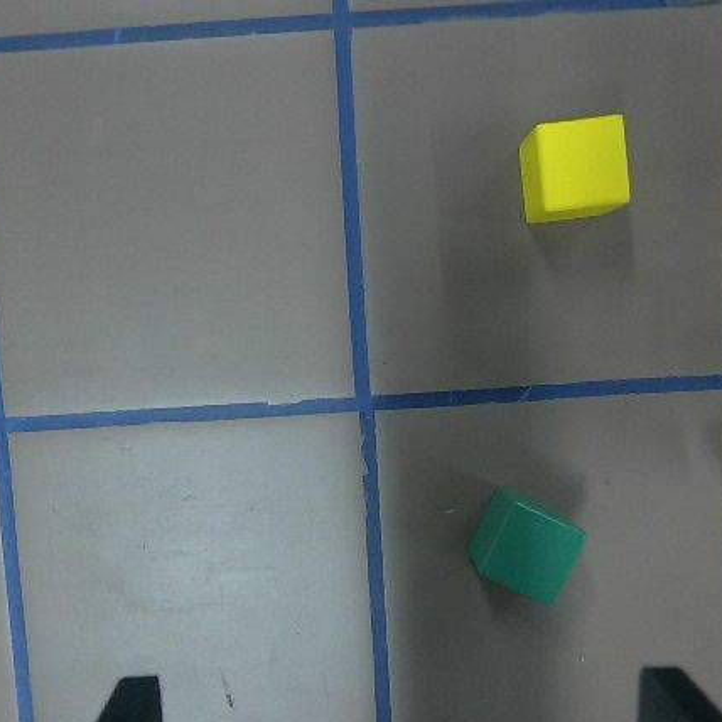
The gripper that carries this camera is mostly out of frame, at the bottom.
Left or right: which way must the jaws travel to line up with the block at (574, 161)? Right
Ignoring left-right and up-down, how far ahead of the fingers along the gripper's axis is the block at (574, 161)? About 30.1 centimetres
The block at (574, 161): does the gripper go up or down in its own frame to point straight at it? Up
